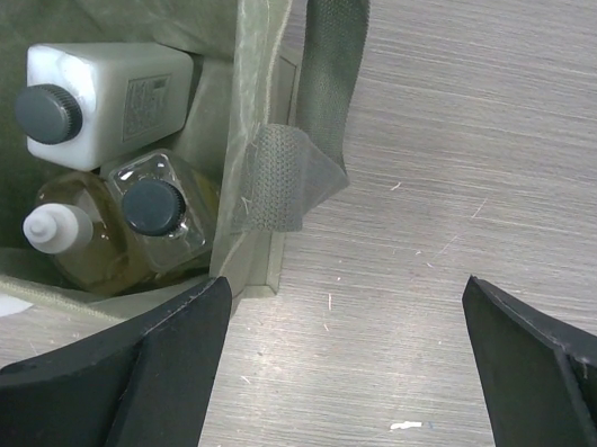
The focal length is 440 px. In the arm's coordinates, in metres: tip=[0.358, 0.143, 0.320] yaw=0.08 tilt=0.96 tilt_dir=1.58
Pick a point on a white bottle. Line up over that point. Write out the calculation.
White bottle: pixel (96, 101)
Where the gripper would land: (322, 279)
Offset right in the picture ≈ -0.149 m
Offset up in the picture ≈ 0.116 m
Picture right, in the arm's axes = (cos(yaw), sin(yaw)) = (cos(0.08), sin(0.08)) = (0.997, 0.080)
Picture up, in the arm's axes = (-sin(yaw), cos(yaw)) = (-0.080, 0.997)
Move = offset right × picture right + offset up × picture up = -0.149 × (0.997, 0.080) + 0.116 × (-0.080, 0.997) = (-0.158, 0.104) m
Target = tip + move = (0.358, 0.143) + (-0.158, 0.104) = (0.200, 0.247) m
Length of the move = √((-0.158)² + 0.104²) = 0.189 m
Lined up before the move (within 0.02 m)? 0.189 ≥ 0.02, so no
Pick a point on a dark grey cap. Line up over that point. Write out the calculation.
Dark grey cap: pixel (48, 113)
Where the gripper would land: (322, 279)
Offset right in the picture ≈ -0.169 m
Offset up in the picture ≈ 0.103 m
Picture right, in the arm's axes = (cos(yaw), sin(yaw)) = (cos(0.08), sin(0.08)) = (0.997, 0.080)
Picture up, in the arm's axes = (-sin(yaw), cos(yaw)) = (-0.080, 0.997)
Move = offset right × picture right + offset up × picture up = -0.169 × (0.997, 0.080) + 0.103 × (-0.080, 0.997) = (-0.177, 0.089) m
Target = tip + move = (0.358, 0.143) + (-0.177, 0.089) = (0.181, 0.232) m
Length of the move = √((-0.177)² + 0.089²) = 0.198 m
Lined up before the move (within 0.02 m)? 0.198 ≥ 0.02, so no
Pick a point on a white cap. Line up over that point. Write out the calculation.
White cap: pixel (56, 228)
Where the gripper would land: (322, 279)
Offset right in the picture ≈ -0.157 m
Offset up in the picture ≈ 0.033 m
Picture right, in the arm's axes = (cos(yaw), sin(yaw)) = (cos(0.08), sin(0.08)) = (0.997, 0.080)
Picture up, in the arm's axes = (-sin(yaw), cos(yaw)) = (-0.080, 0.997)
Move = offset right × picture right + offset up × picture up = -0.157 × (0.997, 0.080) + 0.033 × (-0.080, 0.997) = (-0.159, 0.020) m
Target = tip + move = (0.358, 0.143) + (-0.159, 0.020) = (0.199, 0.163) m
Length of the move = √((-0.159)² + 0.020²) = 0.160 m
Lined up before the move (within 0.02 m)? 0.160 ≥ 0.02, so no
